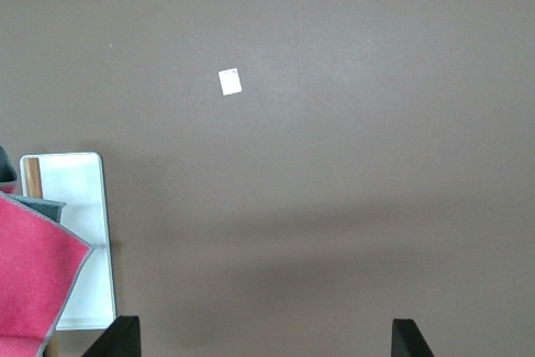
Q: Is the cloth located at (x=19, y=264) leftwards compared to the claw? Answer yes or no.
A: Yes.
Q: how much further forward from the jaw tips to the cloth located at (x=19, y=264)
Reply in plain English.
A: In the pointing direction, the distance still to close between the jaws and the cloth located at (x=19, y=264) is 11.0 inches.
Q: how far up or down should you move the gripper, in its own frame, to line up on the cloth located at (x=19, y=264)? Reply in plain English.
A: For the arm to point straight at the cloth located at (x=19, y=264), its up/down shift in gripper coordinates is 2.7 inches down.
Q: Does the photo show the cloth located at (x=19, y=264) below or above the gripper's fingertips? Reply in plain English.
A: The cloth located at (x=19, y=264) appears above the gripper's fingertips in the photo.
